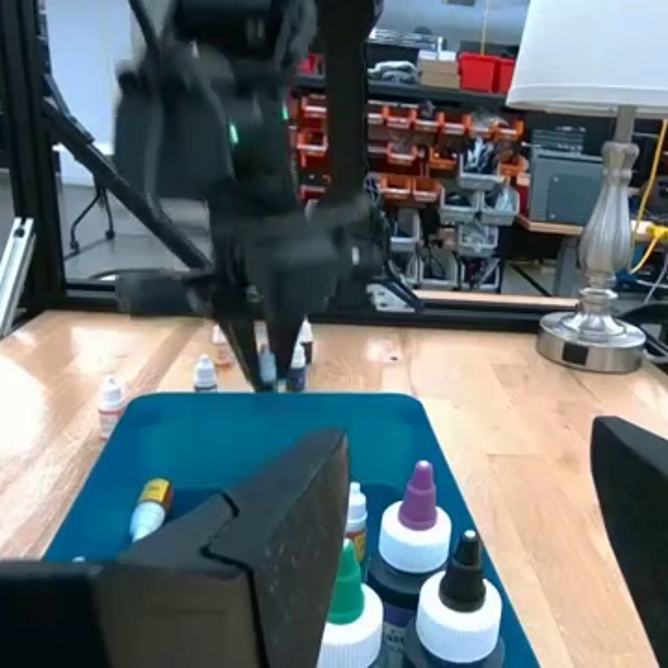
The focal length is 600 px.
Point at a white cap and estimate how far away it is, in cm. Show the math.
Location: (459, 633)
Edges: (418, 613), (499, 626)
Span in pixels = √((499 − 418)² + (626 − 613)²) = 82 px
Real span ≈ 2.6 cm
Distance = focal length × real span ÷ span in pixels = 600 × 2.6 ÷ 82 = 19.0 cm
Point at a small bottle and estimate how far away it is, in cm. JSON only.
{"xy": [162, 498], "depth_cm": 36.0}
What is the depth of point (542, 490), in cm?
44.1
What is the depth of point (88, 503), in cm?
30.9
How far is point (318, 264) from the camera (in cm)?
36.7
